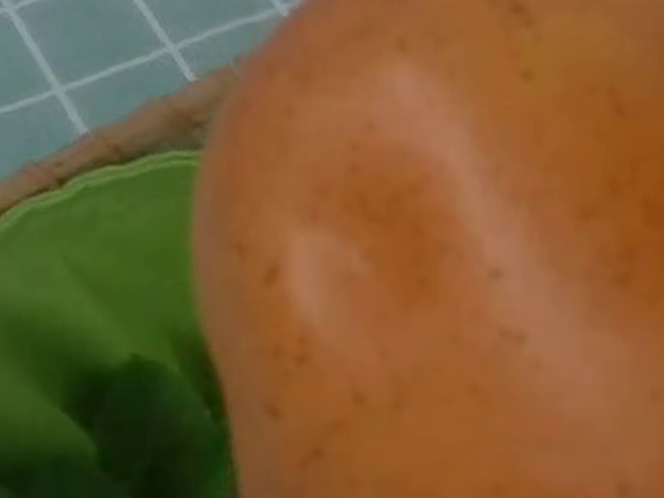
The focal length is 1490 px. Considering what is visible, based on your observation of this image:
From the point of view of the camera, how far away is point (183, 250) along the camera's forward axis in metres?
0.30

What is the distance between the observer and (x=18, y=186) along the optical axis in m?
0.28

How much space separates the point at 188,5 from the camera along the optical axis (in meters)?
0.54

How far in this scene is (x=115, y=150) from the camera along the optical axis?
0.29 m

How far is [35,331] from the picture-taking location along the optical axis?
0.28 meters

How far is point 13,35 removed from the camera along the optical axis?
1.742 feet
